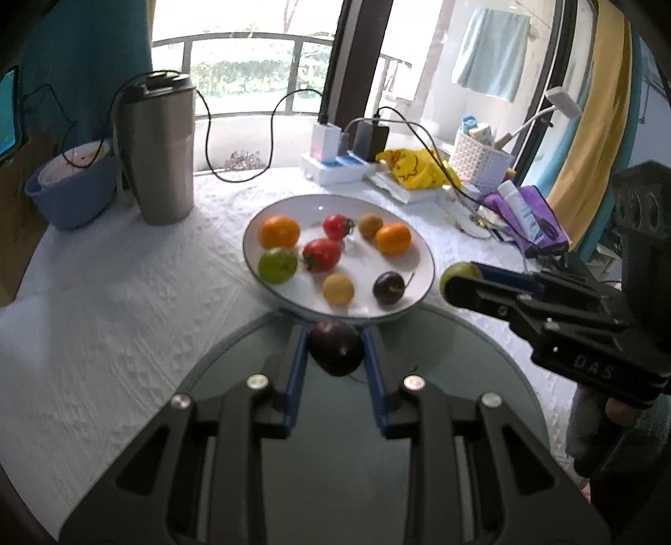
(1) Seen from the camera, which is farther off, point column 478, row 86 or point column 230, row 145?
Solution: I'd go with point column 230, row 145.
(2) More than 50 cm between the camera and point column 521, row 218? (yes/no)
Solution: no
(3) Which sits in front relative to the camera, point column 210, row 260 or point column 199, row 138?
Solution: Should be point column 210, row 260.
(4) Along the viewing direction, how far away is point column 239, row 97, in centimeters?
Solution: I'd estimate 141.1 cm.
(5) how far is it point column 199, row 138 to point column 521, row 218
I need it in centimeters.
Solution: It's about 180.3 cm.
